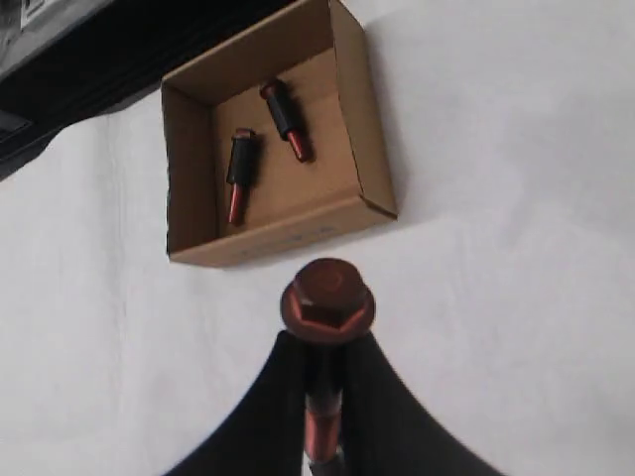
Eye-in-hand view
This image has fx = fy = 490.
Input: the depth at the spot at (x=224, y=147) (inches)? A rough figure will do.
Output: around 16in
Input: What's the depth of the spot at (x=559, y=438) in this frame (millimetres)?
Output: around 244mm
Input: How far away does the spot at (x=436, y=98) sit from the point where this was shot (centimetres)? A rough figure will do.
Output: around 31cm
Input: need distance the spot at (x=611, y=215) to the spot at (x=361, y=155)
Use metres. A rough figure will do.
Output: around 0.13m
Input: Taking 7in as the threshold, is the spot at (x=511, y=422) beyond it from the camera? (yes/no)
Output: yes
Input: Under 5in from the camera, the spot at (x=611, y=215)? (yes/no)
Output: no
